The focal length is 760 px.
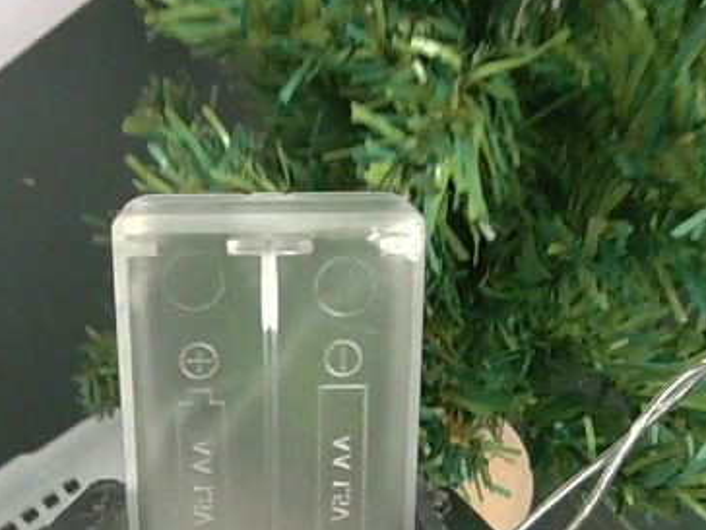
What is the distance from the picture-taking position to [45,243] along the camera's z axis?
0.554 meters

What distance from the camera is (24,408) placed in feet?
1.498

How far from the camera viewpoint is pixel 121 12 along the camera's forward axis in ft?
2.589

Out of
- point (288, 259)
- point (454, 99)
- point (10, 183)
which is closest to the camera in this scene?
point (288, 259)

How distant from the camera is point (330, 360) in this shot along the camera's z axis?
0.267 ft

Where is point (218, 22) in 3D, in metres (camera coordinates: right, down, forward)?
(-0.030, -0.054, 0.168)

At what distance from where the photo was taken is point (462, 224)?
16.8 centimetres

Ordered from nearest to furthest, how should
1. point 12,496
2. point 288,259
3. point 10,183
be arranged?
1. point 288,259
2. point 12,496
3. point 10,183

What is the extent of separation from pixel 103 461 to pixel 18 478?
3.7cm

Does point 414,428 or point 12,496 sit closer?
point 414,428

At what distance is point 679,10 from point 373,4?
0.207 feet

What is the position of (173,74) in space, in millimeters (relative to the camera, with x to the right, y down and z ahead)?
(-170, -180, 708)

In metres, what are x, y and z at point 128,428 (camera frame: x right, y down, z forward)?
(-0.025, 0.018, 0.082)

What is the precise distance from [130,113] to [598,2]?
0.563m

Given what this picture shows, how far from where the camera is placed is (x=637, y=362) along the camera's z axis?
0.224 metres

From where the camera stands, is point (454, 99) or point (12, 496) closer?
point (454, 99)

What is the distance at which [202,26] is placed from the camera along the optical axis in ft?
0.549

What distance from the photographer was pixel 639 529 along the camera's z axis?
0.416 meters

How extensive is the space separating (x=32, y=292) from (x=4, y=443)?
121mm

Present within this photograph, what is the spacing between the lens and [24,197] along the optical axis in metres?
0.590

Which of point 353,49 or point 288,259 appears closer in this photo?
point 288,259

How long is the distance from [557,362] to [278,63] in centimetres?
12.0
